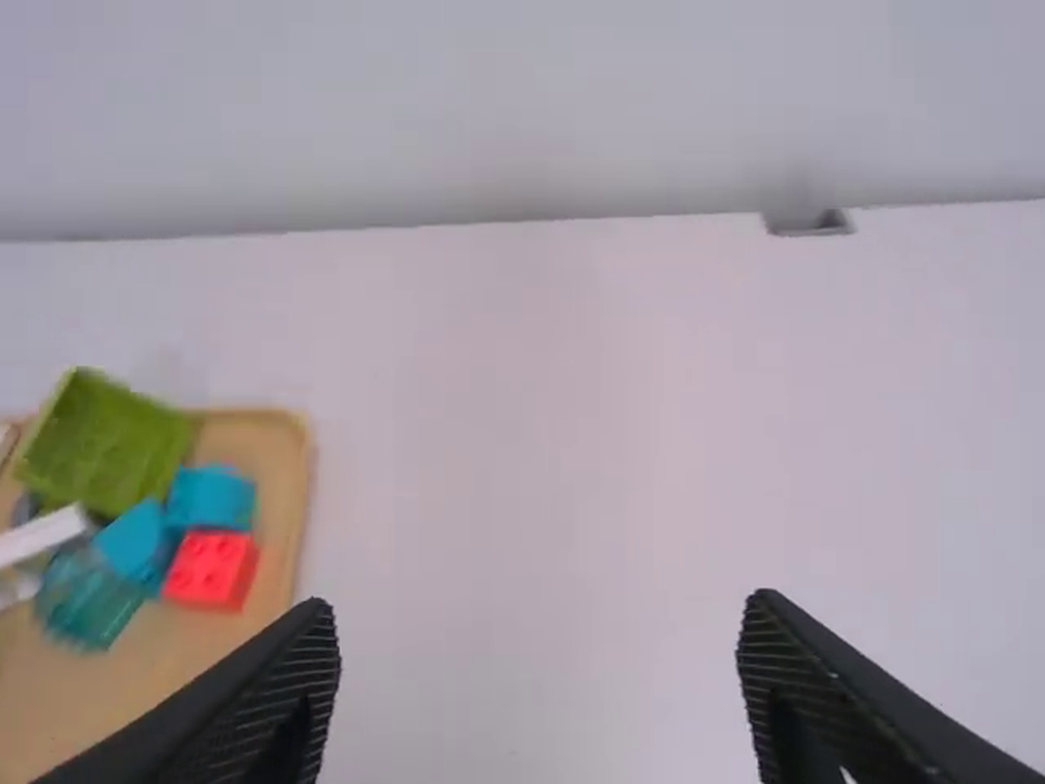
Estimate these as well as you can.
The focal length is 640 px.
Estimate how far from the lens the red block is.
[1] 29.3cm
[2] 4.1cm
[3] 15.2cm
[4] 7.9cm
1

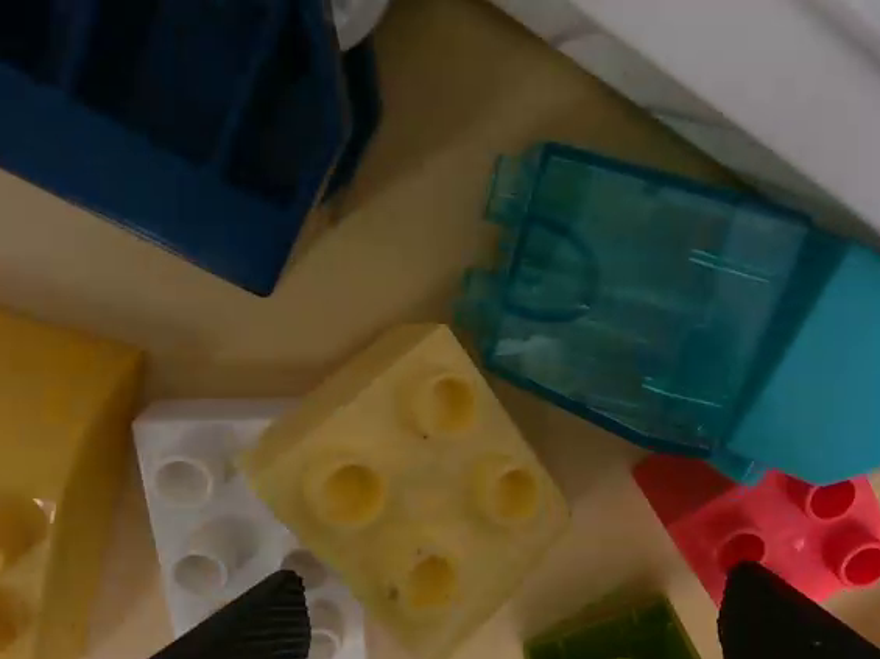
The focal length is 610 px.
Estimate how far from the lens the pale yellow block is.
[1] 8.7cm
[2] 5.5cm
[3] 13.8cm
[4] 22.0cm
1

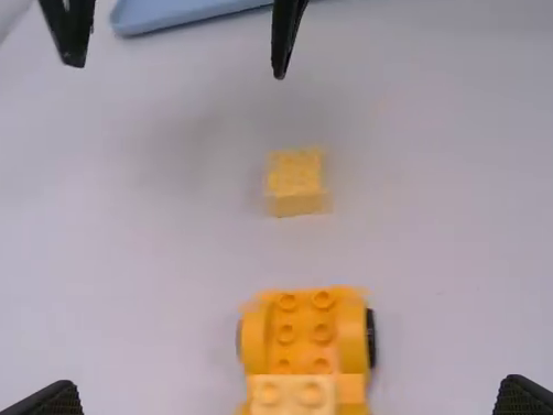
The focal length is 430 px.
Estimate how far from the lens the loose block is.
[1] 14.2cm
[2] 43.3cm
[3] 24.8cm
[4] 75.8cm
3

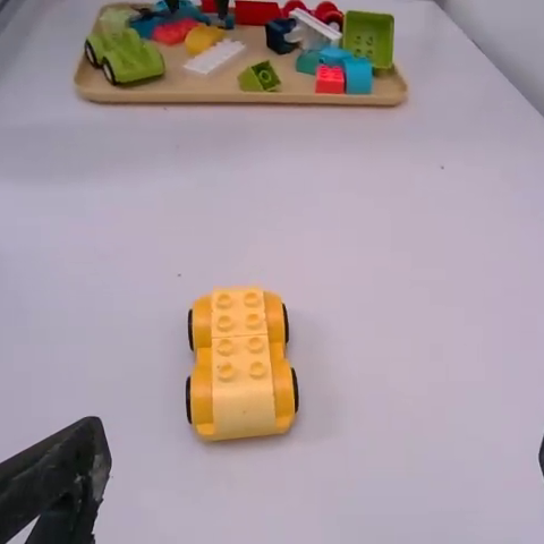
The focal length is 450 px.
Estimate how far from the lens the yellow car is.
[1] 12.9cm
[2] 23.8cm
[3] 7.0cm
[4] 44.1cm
2

